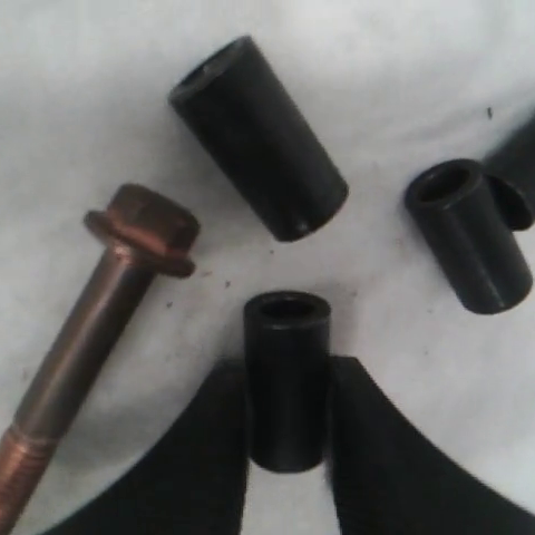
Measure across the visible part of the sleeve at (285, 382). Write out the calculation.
Real size ≈ 3.5 cm
Edge pixels: (284, 473), (287, 291)
Size in pixels = sqrt((287 - 284)^2 + (473 - 291)^2) = 182 px
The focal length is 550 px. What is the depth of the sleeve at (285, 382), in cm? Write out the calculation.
Distance from the camera = focal length * real size / size in pixels = 550 * 3.5 / 182 = 10.6 cm
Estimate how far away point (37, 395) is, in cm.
9.6
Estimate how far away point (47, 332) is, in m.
0.10
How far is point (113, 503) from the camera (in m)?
0.07
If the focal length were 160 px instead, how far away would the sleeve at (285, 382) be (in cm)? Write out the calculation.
Distance from the camera = focal length * real size / size in pixels = 160 * 3.5 / 182 = 3.1 cm
